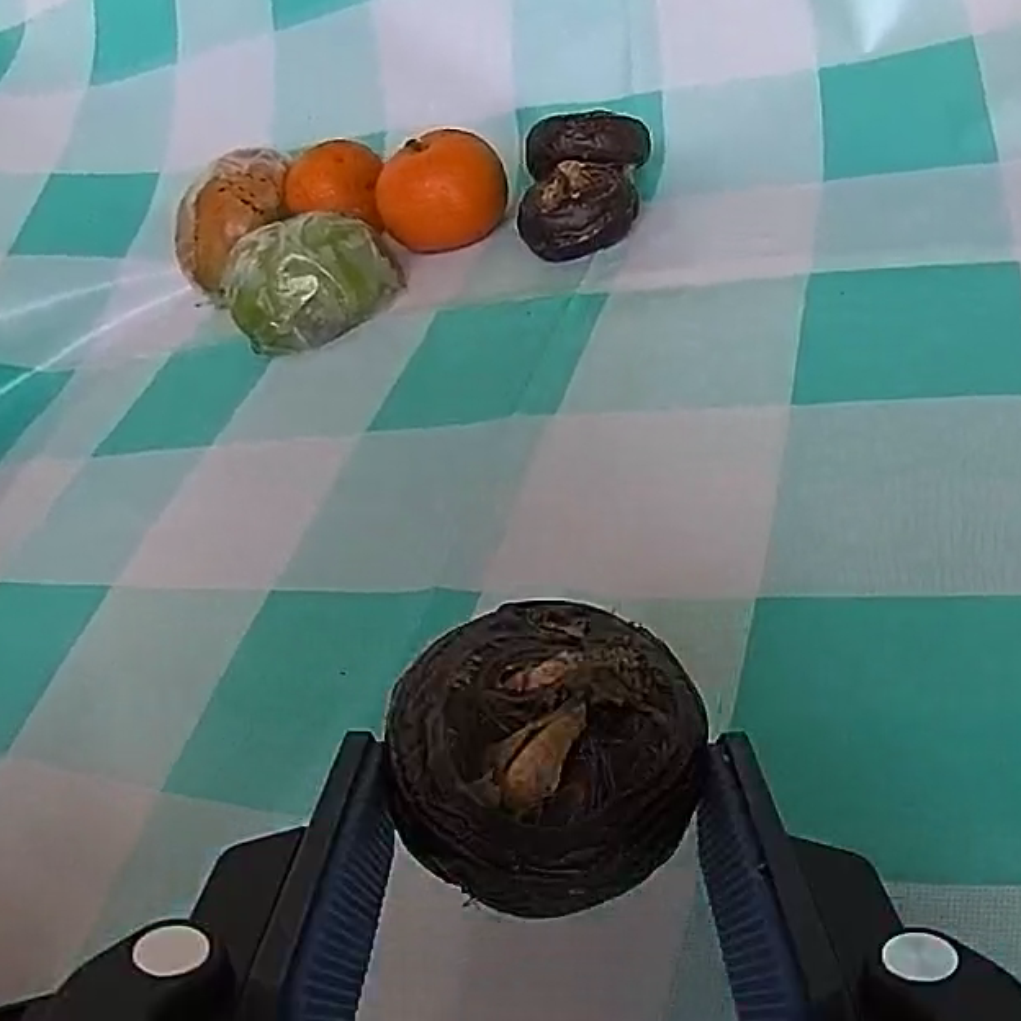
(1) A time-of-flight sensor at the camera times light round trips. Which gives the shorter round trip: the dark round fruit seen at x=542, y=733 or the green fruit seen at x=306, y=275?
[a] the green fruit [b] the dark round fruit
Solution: b
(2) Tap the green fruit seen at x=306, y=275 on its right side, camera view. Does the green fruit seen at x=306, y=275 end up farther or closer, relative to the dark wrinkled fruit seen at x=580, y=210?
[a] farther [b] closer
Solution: a
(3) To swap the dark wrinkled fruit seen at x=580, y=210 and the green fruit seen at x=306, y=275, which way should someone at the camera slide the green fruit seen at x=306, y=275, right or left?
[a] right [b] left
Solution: a
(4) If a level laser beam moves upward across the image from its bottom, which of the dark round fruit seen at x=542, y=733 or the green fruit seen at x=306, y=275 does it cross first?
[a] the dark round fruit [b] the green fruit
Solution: a
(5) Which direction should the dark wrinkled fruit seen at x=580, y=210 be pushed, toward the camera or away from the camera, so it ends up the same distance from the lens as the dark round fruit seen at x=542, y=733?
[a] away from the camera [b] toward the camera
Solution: b
